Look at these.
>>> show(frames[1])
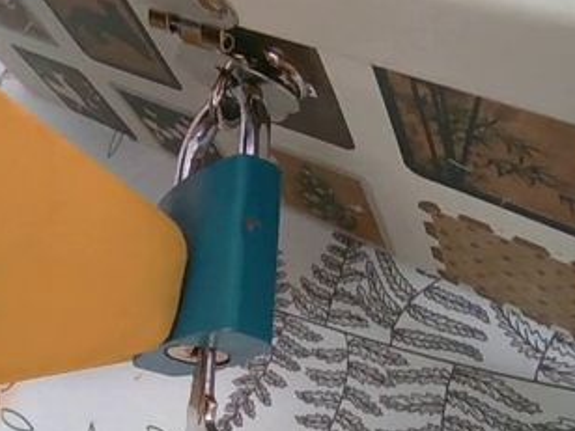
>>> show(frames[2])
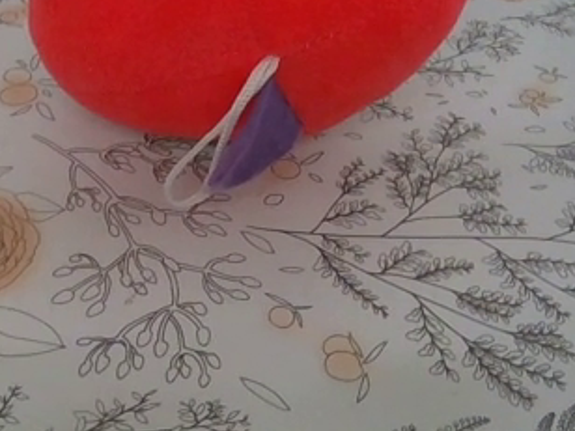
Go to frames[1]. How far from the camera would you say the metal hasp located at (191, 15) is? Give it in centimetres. 9.9
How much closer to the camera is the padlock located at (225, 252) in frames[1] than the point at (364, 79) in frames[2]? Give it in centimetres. 10.5
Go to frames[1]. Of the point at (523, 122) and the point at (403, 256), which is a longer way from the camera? point at (403, 256)
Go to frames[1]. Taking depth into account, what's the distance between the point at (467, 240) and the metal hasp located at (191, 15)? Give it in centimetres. 5.6
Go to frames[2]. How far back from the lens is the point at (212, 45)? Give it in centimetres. 17.5
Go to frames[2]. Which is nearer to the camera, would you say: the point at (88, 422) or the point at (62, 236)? point at (88, 422)
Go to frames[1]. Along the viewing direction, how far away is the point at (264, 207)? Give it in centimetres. 9.2
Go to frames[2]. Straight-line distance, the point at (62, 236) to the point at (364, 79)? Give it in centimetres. 9.3
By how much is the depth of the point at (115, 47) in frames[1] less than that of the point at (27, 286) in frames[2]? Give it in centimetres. 6.6
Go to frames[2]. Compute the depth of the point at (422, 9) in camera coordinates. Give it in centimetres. 18.6
